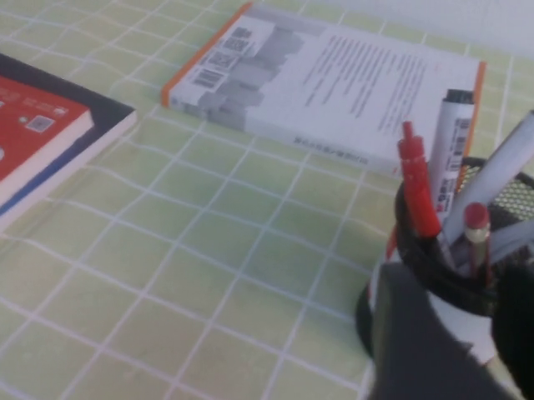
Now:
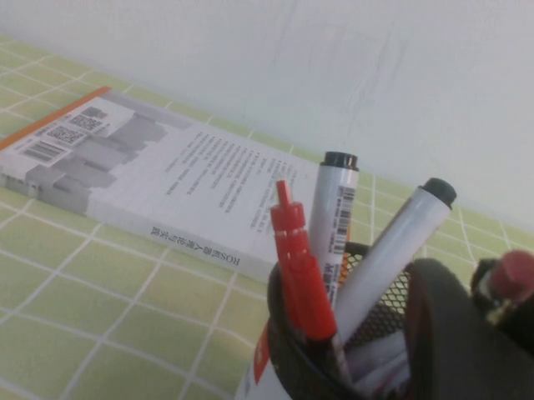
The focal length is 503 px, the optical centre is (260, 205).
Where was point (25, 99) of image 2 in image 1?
[185, 25]
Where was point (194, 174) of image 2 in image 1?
[328, 83]
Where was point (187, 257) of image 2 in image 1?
[324, 159]
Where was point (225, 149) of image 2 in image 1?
[357, 51]
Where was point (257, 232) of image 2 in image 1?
[384, 134]
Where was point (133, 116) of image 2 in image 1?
[273, 30]
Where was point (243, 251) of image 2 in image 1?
[370, 153]
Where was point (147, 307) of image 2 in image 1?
[295, 203]
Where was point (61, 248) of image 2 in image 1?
[229, 159]
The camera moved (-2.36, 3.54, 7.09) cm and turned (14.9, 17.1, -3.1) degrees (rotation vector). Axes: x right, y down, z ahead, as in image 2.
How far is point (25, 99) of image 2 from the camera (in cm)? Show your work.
Match in image 1: (185, 25)
Lens distortion: small
With the camera's turn undone = (185, 25) rotated by (-14.9, -17.1, 3.1) degrees = (35, 146)
Disparity in y = 146 − 99 = 47 px
Pixels from centre = 146 − 205 = -59 px
Depth = (focal length × move down − pixels from centre × move ahead) ÷ disparity = (503 × 3.54 − (-59) × 7.09) ÷ 47 = (1780.62 − (-418.31)) ÷ 47 = 2198.93 ÷ 47 = 46.8 cm
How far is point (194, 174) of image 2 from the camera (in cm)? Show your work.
Match in image 1: (328, 83)
Lens distortion: small
With the camera's turn undone = (328, 83) rotated by (-14.9, -17.1, 3.1) degrees = (179, 216)
Disparity in y = 216 − 174 = 42 px
Pixels from centre = 216 − 205 = 11 px
Depth = (focal length × move down − pixels from centre × move ahead) ÷ disparity = (503 × 3.54 − 11 × 7.09) ÷ 42 = (1780.62 − 77.99) ÷ 42 = 1702.63 ÷ 42 = 40.5 cm
